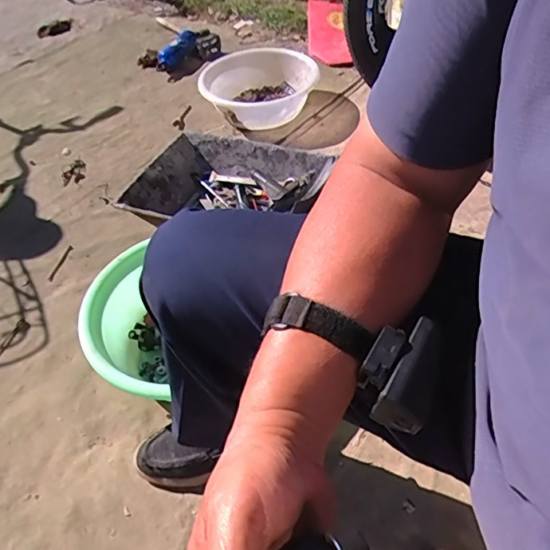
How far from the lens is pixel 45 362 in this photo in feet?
3.070

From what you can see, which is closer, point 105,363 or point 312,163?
point 105,363

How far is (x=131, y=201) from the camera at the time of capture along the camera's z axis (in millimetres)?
1072

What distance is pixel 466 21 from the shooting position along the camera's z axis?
23.5 cm

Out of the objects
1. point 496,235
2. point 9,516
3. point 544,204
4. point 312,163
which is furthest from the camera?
point 312,163

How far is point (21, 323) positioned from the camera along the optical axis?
3.279 feet

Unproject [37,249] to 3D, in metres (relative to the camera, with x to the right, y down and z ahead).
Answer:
(-0.550, -0.058, 1.142)

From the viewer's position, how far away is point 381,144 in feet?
1.064

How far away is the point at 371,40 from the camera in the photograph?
1.242 meters

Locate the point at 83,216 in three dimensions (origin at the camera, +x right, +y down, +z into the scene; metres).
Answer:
(-0.473, -0.145, 1.216)

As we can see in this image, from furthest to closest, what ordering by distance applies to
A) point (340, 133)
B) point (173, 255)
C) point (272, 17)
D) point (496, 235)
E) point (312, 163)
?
point (272, 17)
point (340, 133)
point (312, 163)
point (173, 255)
point (496, 235)

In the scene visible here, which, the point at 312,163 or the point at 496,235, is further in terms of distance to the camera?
the point at 312,163

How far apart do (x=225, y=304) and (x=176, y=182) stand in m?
0.846

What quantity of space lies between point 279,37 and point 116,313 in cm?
118.2

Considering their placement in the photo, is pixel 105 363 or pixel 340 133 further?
pixel 340 133

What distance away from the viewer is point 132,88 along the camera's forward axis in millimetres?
1510

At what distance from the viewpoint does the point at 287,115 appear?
4.413 feet

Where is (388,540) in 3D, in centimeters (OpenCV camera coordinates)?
(15.6, 36.3, 67.5)

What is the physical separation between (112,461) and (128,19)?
151.8 cm

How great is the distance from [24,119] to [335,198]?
1.457m

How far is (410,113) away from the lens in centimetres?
28.9

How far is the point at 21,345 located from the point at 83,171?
21.83 inches

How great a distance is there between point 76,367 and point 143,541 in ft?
1.182
